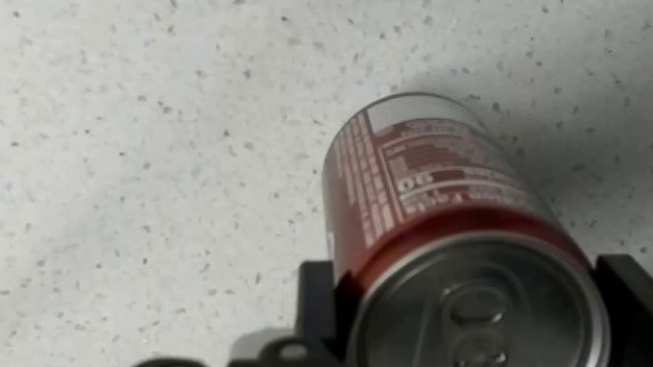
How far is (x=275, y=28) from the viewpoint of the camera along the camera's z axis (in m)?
0.241

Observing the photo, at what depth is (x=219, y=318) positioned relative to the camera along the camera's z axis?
281 millimetres

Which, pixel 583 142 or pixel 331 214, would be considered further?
pixel 583 142

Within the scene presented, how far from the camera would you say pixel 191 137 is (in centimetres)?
25.4

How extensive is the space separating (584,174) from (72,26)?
0.175 meters

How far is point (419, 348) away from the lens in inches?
5.98

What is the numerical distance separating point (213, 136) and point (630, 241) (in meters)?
0.152

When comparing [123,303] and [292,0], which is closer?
[292,0]

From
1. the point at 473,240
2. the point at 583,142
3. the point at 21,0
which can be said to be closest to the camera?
the point at 473,240

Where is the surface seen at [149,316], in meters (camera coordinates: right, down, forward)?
(-0.065, 0.049, 0.279)

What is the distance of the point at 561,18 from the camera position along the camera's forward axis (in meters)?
0.243

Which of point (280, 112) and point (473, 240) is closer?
point (473, 240)

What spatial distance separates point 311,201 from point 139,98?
0.066m

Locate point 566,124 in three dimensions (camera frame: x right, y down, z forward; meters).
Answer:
(0.080, -0.019, 0.256)

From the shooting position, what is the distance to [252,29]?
24.2 centimetres

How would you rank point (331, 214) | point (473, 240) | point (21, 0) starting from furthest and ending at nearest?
point (21, 0), point (331, 214), point (473, 240)

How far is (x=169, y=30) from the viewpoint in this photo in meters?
0.241

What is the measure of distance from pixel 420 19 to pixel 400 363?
0.413ft

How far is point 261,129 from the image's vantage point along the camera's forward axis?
0.254m

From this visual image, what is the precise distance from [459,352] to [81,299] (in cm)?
17.0

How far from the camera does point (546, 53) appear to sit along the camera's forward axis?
247 mm

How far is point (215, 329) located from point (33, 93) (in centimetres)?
10.5

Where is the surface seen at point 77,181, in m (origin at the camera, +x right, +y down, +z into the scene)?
(-0.084, 0.000, 0.259)
